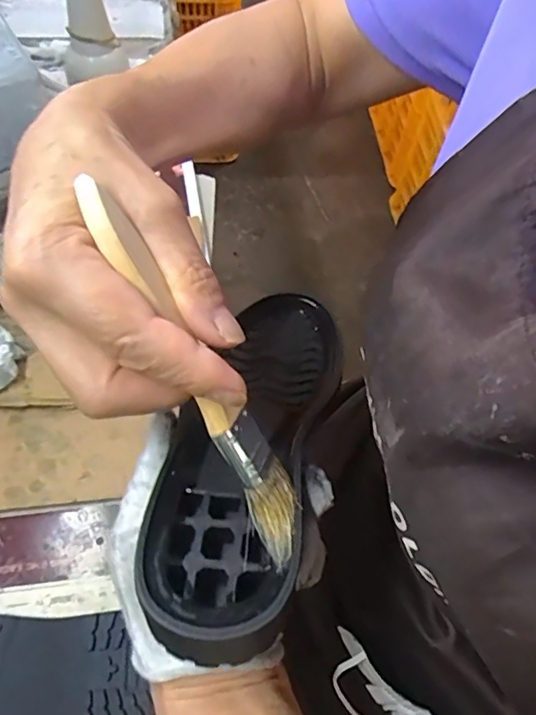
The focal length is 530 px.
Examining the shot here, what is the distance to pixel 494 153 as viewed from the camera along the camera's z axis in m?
0.223

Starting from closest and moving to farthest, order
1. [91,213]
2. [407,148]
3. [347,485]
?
[91,213]
[347,485]
[407,148]

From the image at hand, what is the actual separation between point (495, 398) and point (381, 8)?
0.245 m

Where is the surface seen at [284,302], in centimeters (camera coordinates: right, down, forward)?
(1.1, -3.5, 33.6)

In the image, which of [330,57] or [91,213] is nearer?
[91,213]

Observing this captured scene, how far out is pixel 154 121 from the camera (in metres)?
0.242

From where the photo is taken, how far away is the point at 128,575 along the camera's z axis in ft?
0.703

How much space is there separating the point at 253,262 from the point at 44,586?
1.251 metres

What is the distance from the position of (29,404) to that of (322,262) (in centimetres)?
122.0

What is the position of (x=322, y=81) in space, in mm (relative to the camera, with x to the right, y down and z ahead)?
(34, -173, 334)

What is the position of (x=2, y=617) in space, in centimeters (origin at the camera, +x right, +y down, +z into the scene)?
(-16.1, 15.9, 32.4)

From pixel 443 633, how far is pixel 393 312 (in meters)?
0.179

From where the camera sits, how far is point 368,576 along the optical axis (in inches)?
13.05

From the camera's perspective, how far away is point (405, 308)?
20.1 cm

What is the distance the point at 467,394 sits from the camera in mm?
159

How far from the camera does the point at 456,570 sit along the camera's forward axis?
18.1 centimetres

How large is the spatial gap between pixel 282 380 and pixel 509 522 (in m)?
0.146

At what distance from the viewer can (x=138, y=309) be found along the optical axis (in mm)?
170

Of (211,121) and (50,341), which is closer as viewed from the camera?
(50,341)

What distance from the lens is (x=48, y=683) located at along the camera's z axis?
0.307 meters

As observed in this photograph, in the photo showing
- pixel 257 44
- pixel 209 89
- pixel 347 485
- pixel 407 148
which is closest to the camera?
pixel 209 89

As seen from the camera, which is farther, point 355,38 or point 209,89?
point 355,38

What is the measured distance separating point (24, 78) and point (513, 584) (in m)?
0.425
